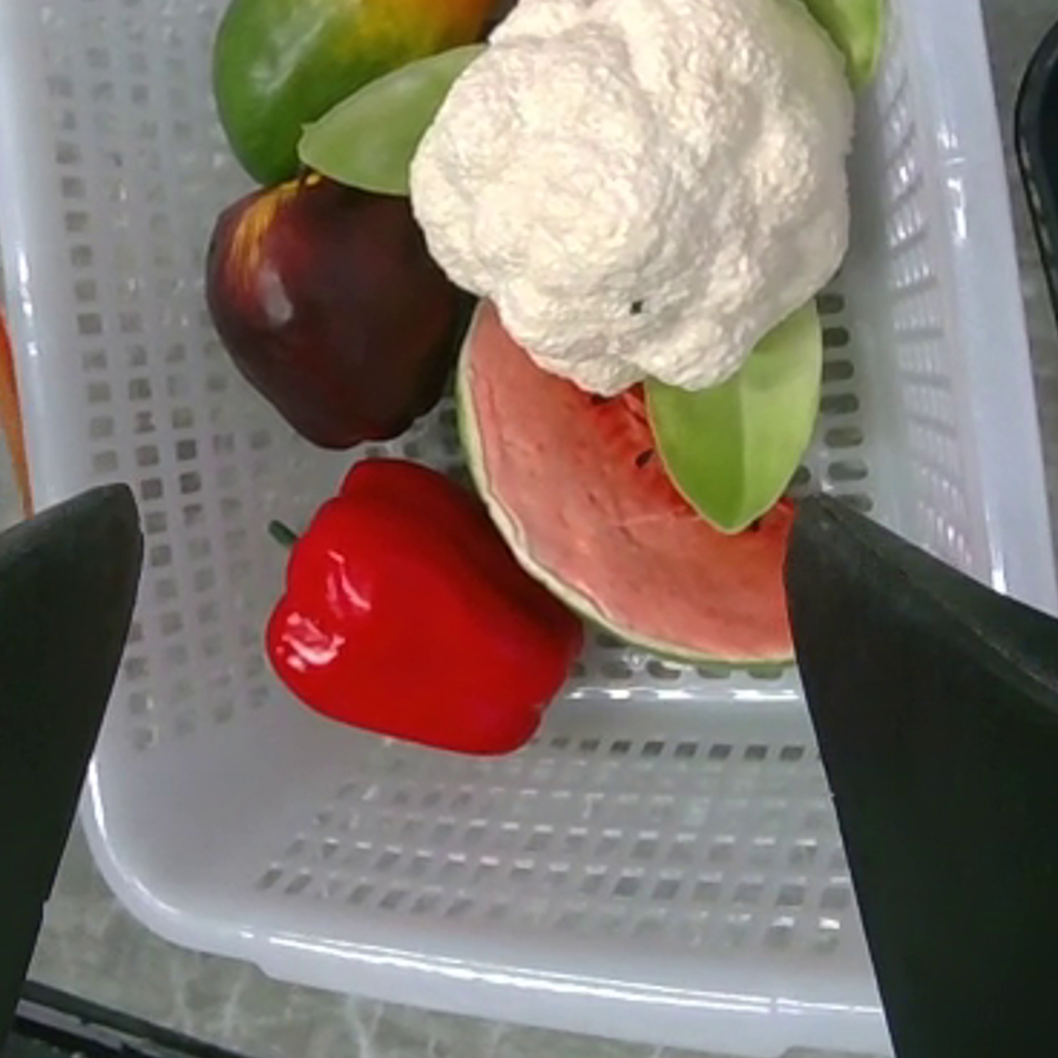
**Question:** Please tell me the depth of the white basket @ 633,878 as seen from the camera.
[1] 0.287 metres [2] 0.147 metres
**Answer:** [1]

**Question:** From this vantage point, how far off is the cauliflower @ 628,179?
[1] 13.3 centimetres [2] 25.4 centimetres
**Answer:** [2]

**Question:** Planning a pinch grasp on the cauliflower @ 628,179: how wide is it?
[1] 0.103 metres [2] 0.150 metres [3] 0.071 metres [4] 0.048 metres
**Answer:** [1]

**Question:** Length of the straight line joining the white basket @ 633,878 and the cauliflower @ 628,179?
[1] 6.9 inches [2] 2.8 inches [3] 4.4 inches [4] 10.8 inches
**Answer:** [1]

